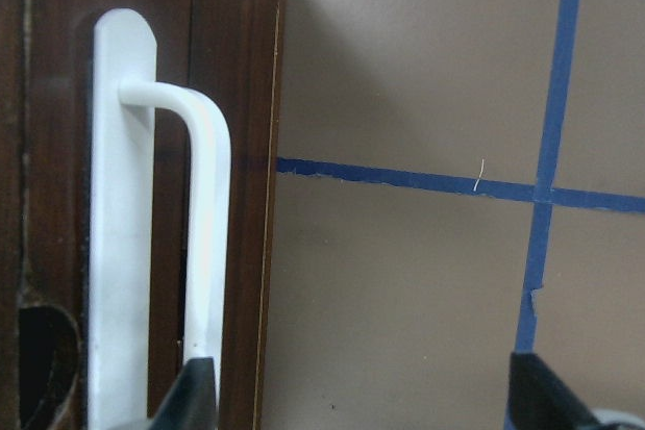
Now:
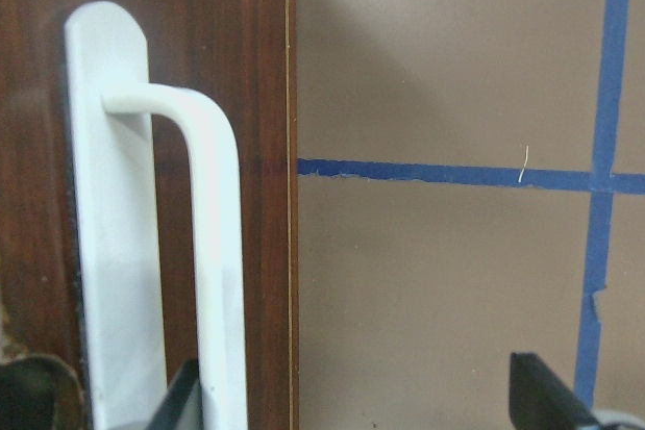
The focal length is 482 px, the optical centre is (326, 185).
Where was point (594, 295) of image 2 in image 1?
[532, 292]
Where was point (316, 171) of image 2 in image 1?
[293, 169]
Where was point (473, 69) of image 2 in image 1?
[440, 88]
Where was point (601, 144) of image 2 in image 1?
[545, 161]
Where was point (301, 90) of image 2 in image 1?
[284, 94]
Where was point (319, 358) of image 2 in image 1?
[285, 343]
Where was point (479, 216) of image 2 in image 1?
[438, 218]
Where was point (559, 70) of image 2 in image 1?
[513, 95]
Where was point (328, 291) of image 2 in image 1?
[298, 280]
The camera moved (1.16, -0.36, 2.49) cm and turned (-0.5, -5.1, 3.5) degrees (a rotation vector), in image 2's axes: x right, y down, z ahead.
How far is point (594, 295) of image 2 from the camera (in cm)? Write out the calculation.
Match in image 1: (532, 292)
Lens distortion: small
With the camera's turn undone = (532, 292) rotated by (0.5, 5.1, -3.5) degrees = (591, 278)
Shift in y = 278 − 295 = -17 px
Pixels from centre = 278 − 185 = 93 px
Depth = (focal length × move down − pixels from centre × move ahead) ÷ shift = (482 × (-0.36) − 93 × 2.49) ÷ (-17) = (-173.52 − 231.57) ÷ (-17) = -405.09 ÷ (-17) = 23.8 cm
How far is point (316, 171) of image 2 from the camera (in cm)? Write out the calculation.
Match in image 1: (293, 169)
Lens distortion: small
With the camera's turn undone = (293, 169) rotated by (0.5, 5.1, -3.5) degrees = (335, 166)
Shift in x = 335 − 316 = 19 px
Pixels from centre = 335 − 326 = 9 px
Depth = (focal length × move right − pixels from centre × move ahead) ÷ shift = (482 × 1.16 − 9 × 2.49) ÷ 19 = (559.12 − 22.41) ÷ 19 = 536.71 ÷ 19 = 28.2 cm
